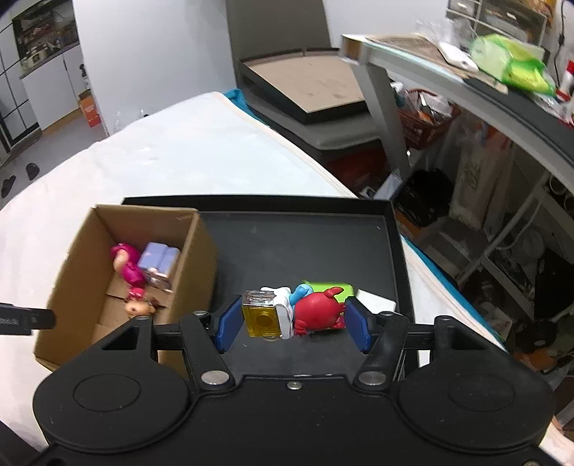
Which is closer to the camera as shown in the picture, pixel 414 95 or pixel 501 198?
pixel 501 198

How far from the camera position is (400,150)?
51.9cm

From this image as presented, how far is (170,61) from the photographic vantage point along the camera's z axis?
3.670 feet

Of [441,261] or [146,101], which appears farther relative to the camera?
[146,101]

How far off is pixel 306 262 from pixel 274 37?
2.410ft

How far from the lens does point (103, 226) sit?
262 millimetres

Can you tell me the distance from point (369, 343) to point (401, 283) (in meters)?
0.22

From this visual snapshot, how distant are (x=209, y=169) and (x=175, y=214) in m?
0.20

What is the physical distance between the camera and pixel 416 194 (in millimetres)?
637

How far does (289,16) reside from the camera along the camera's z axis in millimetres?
641

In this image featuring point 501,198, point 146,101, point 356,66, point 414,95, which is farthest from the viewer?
point 146,101

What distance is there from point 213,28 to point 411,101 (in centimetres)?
132.3

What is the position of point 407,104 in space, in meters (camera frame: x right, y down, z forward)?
(0.218, -0.252, 0.440)

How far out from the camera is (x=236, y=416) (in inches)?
1.73

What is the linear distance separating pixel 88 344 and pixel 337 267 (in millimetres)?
316

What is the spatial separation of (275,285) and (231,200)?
0.419 feet

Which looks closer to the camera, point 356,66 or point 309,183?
point 356,66

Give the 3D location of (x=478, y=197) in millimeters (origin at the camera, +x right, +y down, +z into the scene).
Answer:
(398, -82, 475)

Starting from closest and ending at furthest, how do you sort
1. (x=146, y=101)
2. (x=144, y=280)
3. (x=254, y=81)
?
(x=144, y=280) → (x=254, y=81) → (x=146, y=101)

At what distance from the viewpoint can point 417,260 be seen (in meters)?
0.31

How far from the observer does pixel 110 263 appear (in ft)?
0.91

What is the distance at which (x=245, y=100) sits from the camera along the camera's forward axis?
2.132ft

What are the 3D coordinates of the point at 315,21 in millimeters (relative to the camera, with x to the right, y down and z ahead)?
(69, -729, 693)
